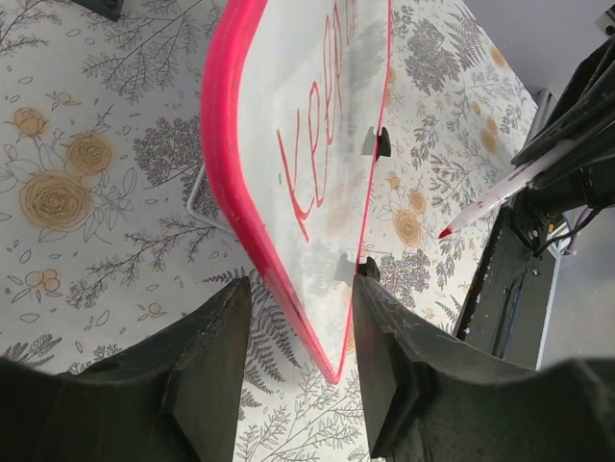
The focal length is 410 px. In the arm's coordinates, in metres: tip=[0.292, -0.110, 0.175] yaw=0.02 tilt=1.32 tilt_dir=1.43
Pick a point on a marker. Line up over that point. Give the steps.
Marker: pixel (517, 180)
Going straight down, the gripper lands at: (175, 344)
Offset right in the image ~ 0.110 m
Offset up in the image ~ 0.066 m
Image right, in the arm's axes = (cos(yaw), sin(yaw)) = (cos(0.02), sin(0.02)) = (1.000, 0.020)
Image up, in the arm's axes = (-sin(yaw), cos(yaw)) = (-0.020, 1.000)
Move = offset right * image right + offset up * image up = 0.110 * (1.000, 0.020) + 0.066 * (-0.020, 1.000) = (0.109, 0.068) m
New position = tip + move = (0.292, -0.110) + (0.109, 0.068) = (0.401, -0.042) m
Length of the move = sqrt(0.109**2 + 0.068**2) = 0.128 m
Already lined up (within 0.02 m)? 0.128 >= 0.02, so no
